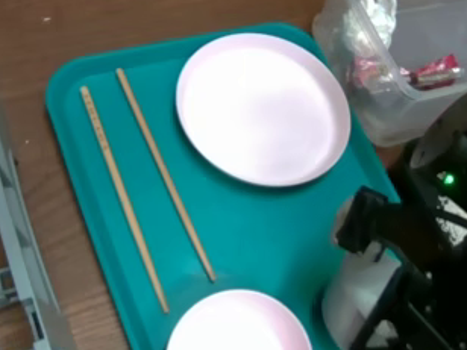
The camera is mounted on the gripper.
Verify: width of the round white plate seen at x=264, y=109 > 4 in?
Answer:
Yes
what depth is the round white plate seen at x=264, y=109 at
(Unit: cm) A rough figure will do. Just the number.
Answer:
53
